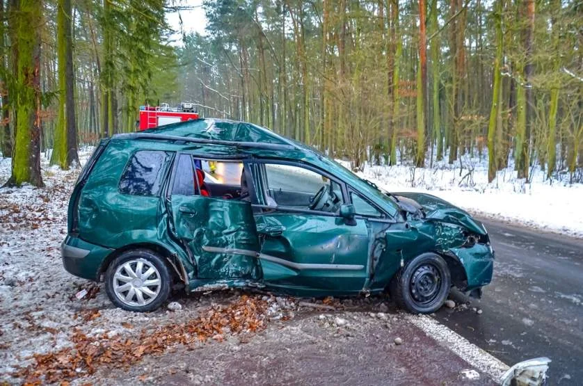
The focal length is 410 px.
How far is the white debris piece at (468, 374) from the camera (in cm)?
332.6
